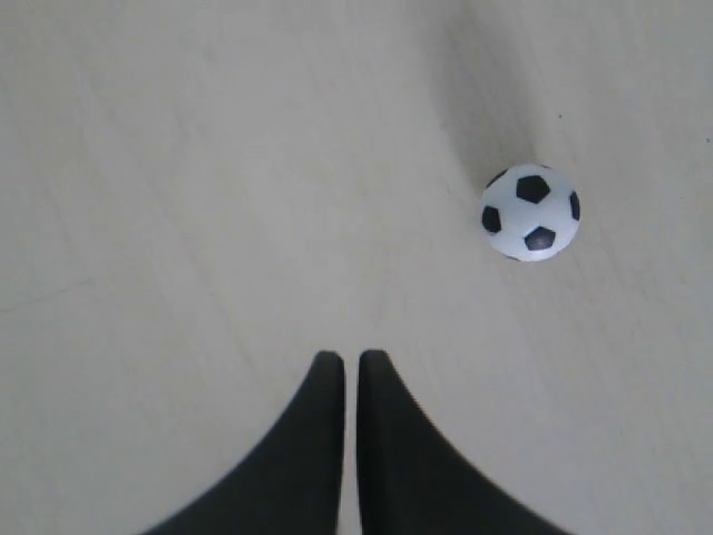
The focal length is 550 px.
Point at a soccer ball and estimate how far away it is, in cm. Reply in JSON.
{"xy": [530, 203], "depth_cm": 18.5}
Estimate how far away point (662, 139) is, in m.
0.208
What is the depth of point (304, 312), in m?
0.234
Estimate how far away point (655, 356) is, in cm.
21.7
